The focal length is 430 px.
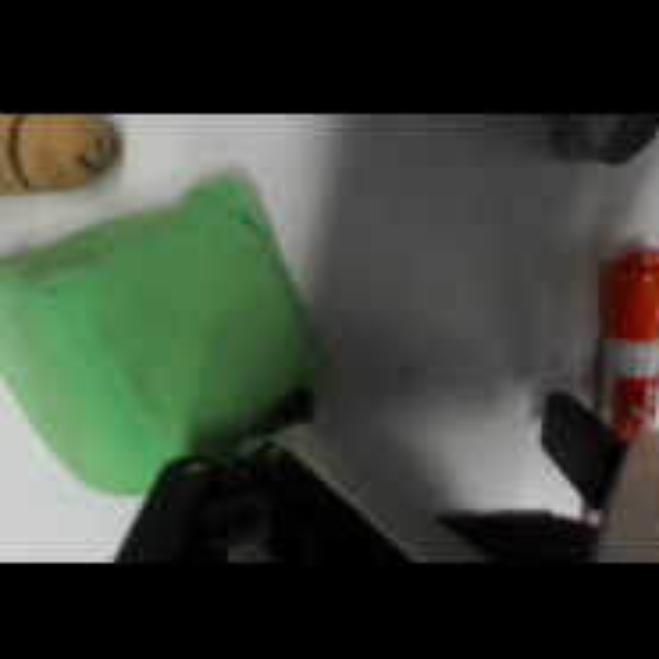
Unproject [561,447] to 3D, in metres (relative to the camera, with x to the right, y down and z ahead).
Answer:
(0.072, 0.037, 0.131)

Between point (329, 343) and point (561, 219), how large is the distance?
0.293 feet

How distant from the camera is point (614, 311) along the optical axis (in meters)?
0.145

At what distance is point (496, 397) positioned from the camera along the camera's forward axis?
0.535 feet

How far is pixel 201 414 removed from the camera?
13.0 cm

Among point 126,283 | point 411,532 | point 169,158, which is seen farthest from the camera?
point 169,158

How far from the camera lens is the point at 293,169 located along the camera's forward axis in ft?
0.461

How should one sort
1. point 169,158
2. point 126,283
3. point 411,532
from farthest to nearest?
point 169,158 > point 126,283 > point 411,532

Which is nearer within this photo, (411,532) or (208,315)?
(411,532)

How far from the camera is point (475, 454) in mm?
171

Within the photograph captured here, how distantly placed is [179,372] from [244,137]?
0.076 meters

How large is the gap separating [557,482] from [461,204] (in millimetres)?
121

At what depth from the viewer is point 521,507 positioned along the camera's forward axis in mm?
178

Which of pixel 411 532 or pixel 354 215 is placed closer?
pixel 411 532

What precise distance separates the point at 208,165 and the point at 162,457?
0.301 ft

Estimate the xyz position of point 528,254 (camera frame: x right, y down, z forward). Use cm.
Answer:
(6.8, -2.6, 14.6)

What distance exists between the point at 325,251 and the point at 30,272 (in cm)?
8.4

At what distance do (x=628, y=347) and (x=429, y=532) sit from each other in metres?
0.114

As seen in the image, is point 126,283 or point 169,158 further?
point 169,158

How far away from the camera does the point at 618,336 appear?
0.147 meters

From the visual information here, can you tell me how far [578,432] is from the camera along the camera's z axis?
0.394 ft

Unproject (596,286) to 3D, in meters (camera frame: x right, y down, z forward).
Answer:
(0.094, -0.015, 0.149)

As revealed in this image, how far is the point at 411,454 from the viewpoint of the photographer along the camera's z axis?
6.79 inches
